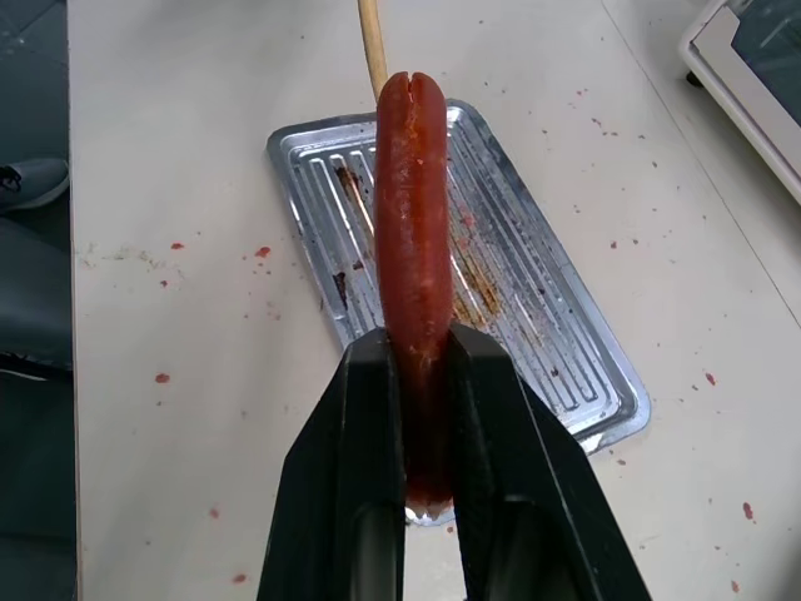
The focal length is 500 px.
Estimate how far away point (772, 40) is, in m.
0.313
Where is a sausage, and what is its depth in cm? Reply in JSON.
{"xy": [413, 256], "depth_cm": 9.1}
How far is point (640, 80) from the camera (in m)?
0.379
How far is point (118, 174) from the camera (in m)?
0.264
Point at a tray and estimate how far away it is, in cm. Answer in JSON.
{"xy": [521, 293], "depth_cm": 27.3}
